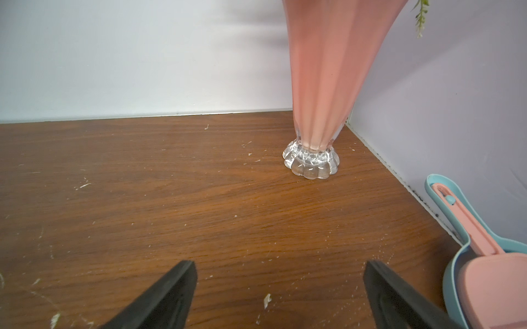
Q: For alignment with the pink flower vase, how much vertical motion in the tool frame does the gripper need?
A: A correction of 11.3 centimetres up.
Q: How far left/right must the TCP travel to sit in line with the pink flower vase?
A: 5.3 centimetres to the right, more or less.
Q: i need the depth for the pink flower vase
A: The camera is 15.5 centimetres from the pink flower vase.
